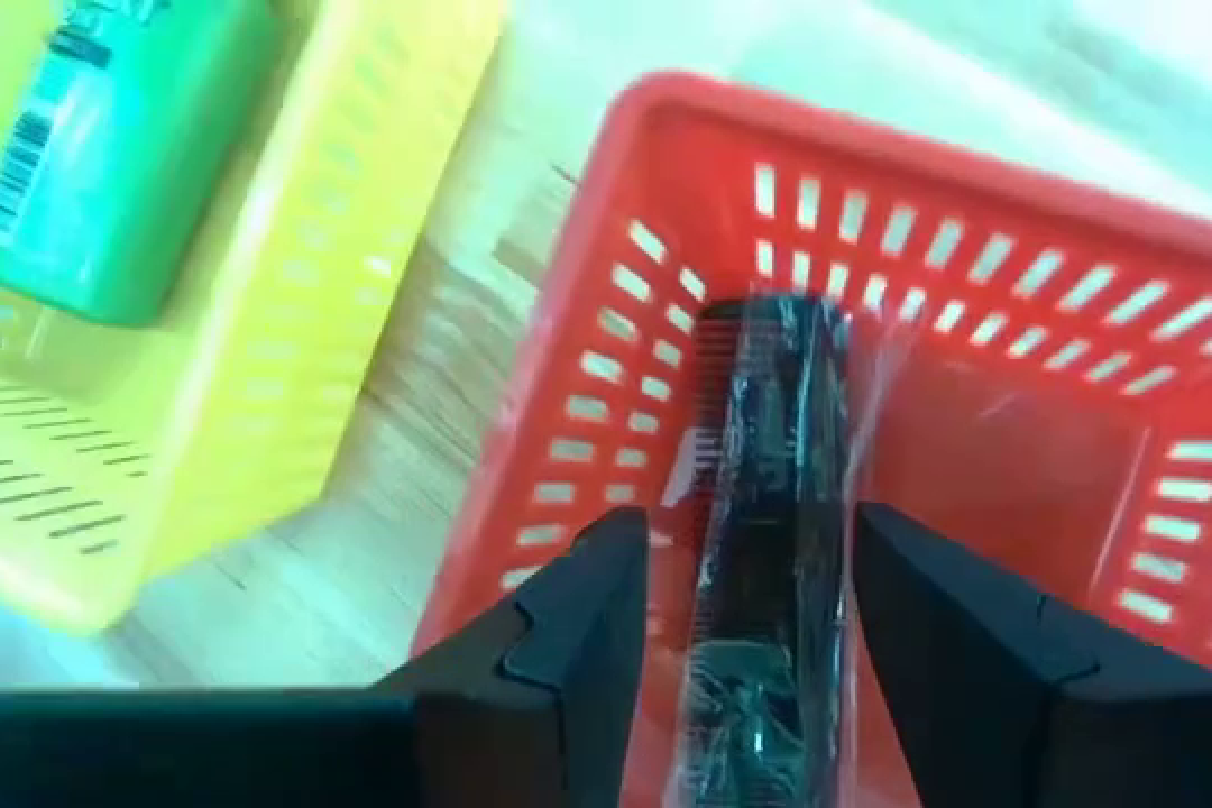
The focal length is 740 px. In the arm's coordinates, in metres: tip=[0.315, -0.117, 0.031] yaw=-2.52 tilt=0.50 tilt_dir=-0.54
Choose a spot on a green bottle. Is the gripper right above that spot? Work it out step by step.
Green bottle: at (115, 147)
Where the gripper would land: (772, 528)
Offset right in the picture ≈ -0.135 m
Offset up in the picture ≈ 0.076 m
Picture right, in the arm's axes = (cos(yaw), sin(yaw)) = (cos(-2.52), sin(-2.52)) = (-0.813, -0.582)
Picture up, in the arm's axes = (-sin(yaw), cos(yaw)) = (0.582, -0.813)
Move = offset right × picture right + offset up × picture up = -0.135 × (-0.813, -0.582) + 0.076 × (0.582, -0.813) = (0.154, 0.017) m
New position = tip + move = (0.315, -0.117) + (0.154, 0.017) = (0.469, -0.100) m
Length of the move = √(0.154² + 0.017²) = 0.155 m
Lined up (within 0.02 m)? 0.155 ≥ 0.02, so no
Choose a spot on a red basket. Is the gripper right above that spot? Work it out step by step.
Red basket: at (1015, 427)
Where the gripper would land: (772, 528)
Offset right in the picture ≈ 0.043 m
Offset up in the picture ≈ 0.019 m
Picture right, in the arm's axes = (cos(yaw), sin(yaw)) = (cos(-2.52), sin(-2.52)) = (-0.813, -0.582)
Picture up, in the arm's axes = (-sin(yaw), cos(yaw)) = (0.582, -0.813)
Move = offset right × picture right + offset up × picture up = 0.043 × (-0.813, -0.582) + 0.019 × (0.582, -0.813) = (-0.024, -0.040) m
New position = tip + move = (0.315, -0.117) + (-0.024, -0.040) = (0.291, -0.157) m
Length of the move = √((-0.024)² + (-0.040)²) = 0.047 m
Lined up (within 0.02 m)? 0.047 ≥ 0.02, so no
